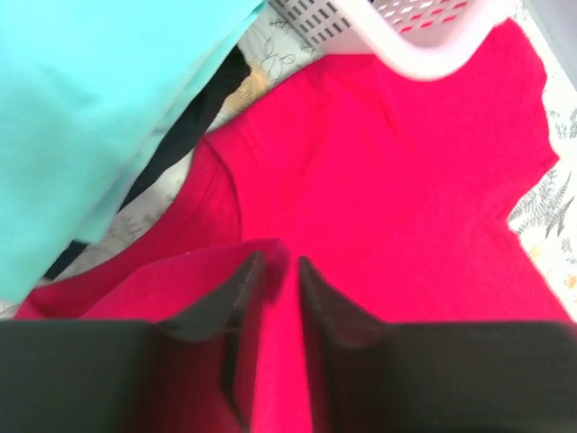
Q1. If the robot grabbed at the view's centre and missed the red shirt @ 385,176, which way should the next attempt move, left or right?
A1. Right

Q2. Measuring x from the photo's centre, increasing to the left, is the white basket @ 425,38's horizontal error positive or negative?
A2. Negative

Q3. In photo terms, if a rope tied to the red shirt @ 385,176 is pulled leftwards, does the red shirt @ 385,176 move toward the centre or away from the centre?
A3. Toward the centre

